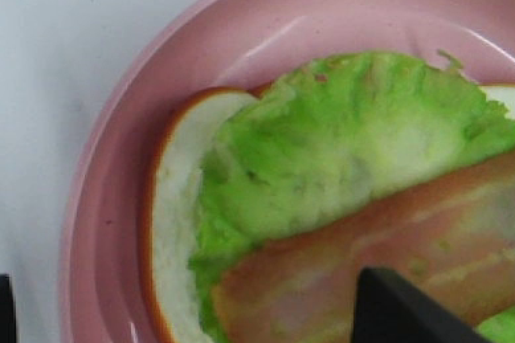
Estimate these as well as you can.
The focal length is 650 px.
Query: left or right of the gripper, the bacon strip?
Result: Right
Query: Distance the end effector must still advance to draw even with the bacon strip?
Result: 6.9 centimetres
